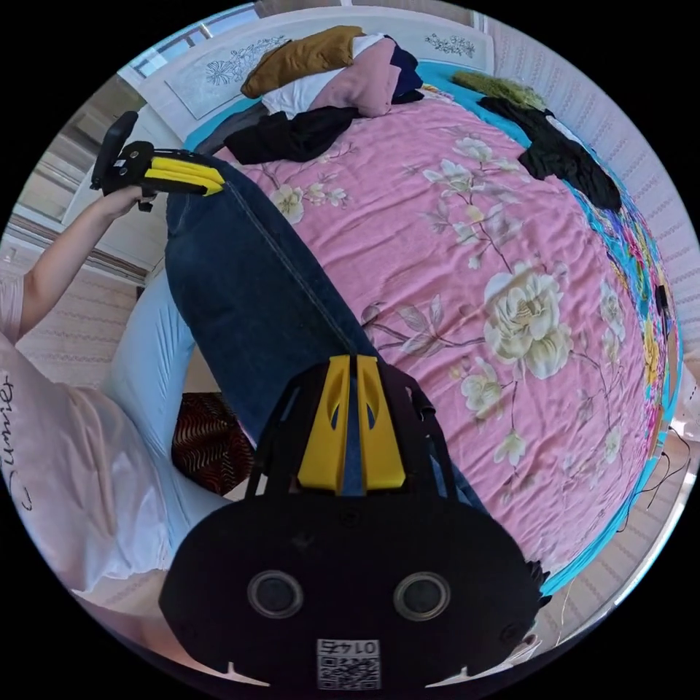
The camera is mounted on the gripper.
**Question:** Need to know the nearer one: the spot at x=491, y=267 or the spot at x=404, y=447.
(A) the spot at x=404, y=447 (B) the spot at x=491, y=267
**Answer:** (A) the spot at x=404, y=447

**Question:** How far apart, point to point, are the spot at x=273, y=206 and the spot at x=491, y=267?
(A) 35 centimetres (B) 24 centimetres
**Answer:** (A) 35 centimetres

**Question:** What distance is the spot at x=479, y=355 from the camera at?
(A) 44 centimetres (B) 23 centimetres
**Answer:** (B) 23 centimetres

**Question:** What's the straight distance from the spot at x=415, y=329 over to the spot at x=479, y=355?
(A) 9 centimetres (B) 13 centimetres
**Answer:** (A) 9 centimetres

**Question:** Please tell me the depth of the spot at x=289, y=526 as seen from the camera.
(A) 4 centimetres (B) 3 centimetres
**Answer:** (A) 4 centimetres

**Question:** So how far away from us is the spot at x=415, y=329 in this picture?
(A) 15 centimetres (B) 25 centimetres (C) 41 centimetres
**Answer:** (B) 25 centimetres

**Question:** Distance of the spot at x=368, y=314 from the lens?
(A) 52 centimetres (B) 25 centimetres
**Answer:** (B) 25 centimetres

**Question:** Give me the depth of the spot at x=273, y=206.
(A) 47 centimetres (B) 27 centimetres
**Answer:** (B) 27 centimetres

